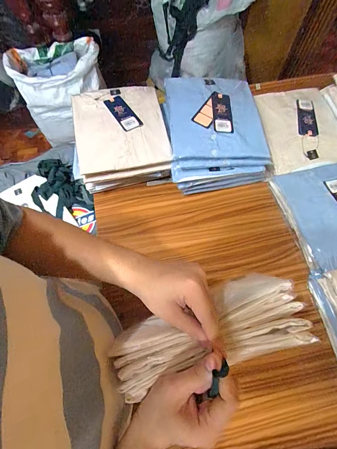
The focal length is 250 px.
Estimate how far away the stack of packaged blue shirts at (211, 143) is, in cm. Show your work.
Edge pixels: (213, 78), (213, 190)
Actual span ≈ 28.1 cm
Span in pixels = 190 - 78 = 112 px
Distance from the camera = focal length · actual span / span in pixels = 250 · 28.1 / 112 = 62.7 cm
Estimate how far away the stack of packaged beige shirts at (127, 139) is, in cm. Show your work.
Edge pixels: (107, 88), (129, 184)
Actual span ≈ 24.8 cm
Span in pixels = √((129 - 107)² + (184 - 88)²) = 98 px
Distance from the camera = focal length · actual span / span in pixels = 250 · 24.8 / 98 = 63.3 cm
